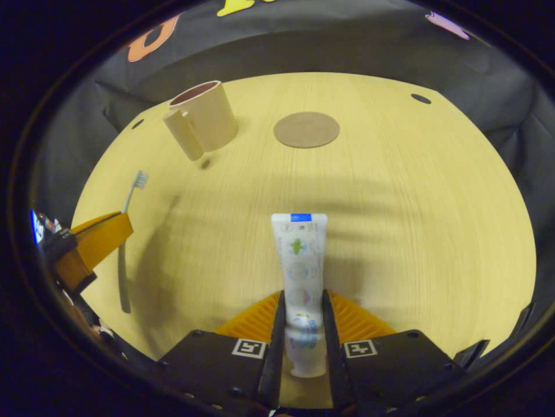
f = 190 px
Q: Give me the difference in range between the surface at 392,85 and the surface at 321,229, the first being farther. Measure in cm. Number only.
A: 20.2
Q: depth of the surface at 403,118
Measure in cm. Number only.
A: 23.1
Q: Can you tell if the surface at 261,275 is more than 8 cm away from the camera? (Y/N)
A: Y
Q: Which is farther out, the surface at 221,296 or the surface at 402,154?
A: surface at 402,154
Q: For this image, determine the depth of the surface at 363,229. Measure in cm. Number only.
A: 15.5
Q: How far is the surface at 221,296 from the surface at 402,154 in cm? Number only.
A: 27.6
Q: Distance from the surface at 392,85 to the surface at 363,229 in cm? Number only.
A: 47.0
